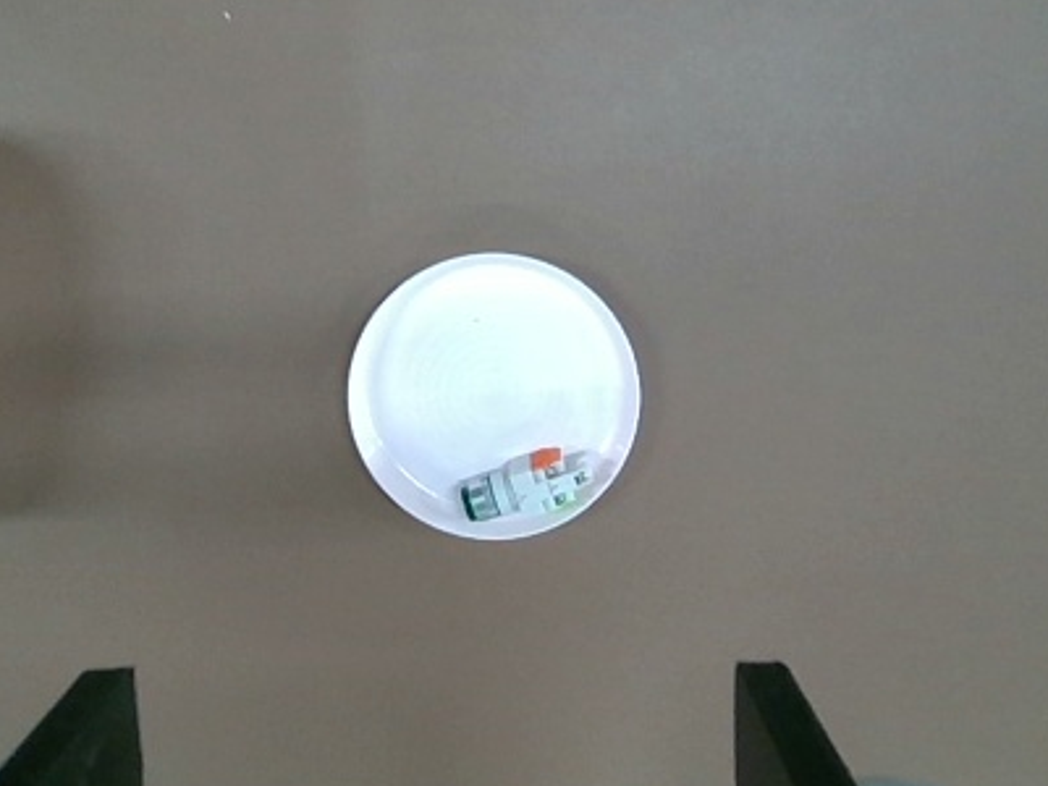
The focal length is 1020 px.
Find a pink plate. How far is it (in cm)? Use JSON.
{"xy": [472, 365], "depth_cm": 65.3}
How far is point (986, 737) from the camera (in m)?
0.680
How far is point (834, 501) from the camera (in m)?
0.662
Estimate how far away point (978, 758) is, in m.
0.682
